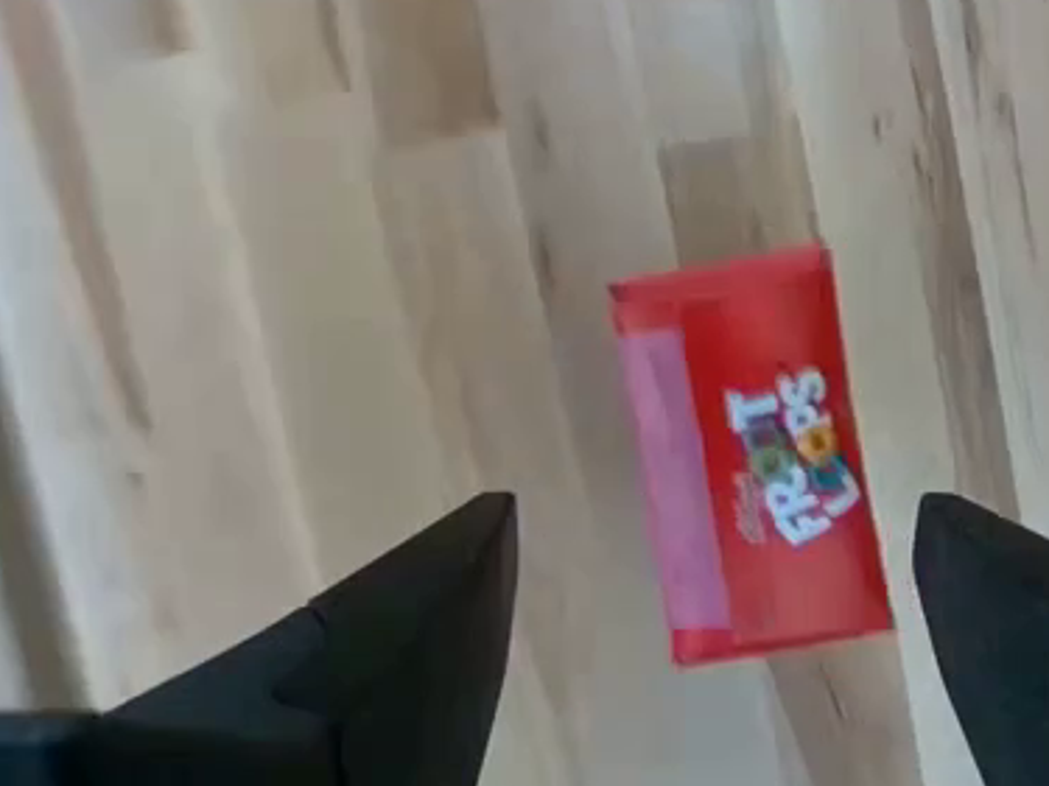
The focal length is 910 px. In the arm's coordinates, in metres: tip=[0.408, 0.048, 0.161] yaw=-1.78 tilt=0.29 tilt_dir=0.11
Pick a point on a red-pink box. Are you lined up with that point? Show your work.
Red-pink box: pixel (759, 454)
Spot straight below the gripper: (731, 468)
Offset right in the image: about 0.005 m
Offset up in the image: about 0.002 m
Image right, in the arm's axes = (cos(yaw), sin(yaw)) = (cos(-1.78), sin(-1.78)) = (-0.208, -0.978)
Image up, in the arm's axes = (-sin(yaw), cos(yaw)) = (0.978, -0.208)
Move = offset right * image right + offset up * image up = 0.005 * (-0.208, -0.978) + 0.002 * (0.978, -0.208) = (0.001, -0.005) m
Goal = tip + move = (0.408, 0.048) + (0.001, -0.005) = (0.409, 0.043) m
Distance to move = sqrt(0.001^2 + (-0.005)^2) = 0.005 m
Lined up (within 0.02 m)? 0.005 < 0.02, so yes
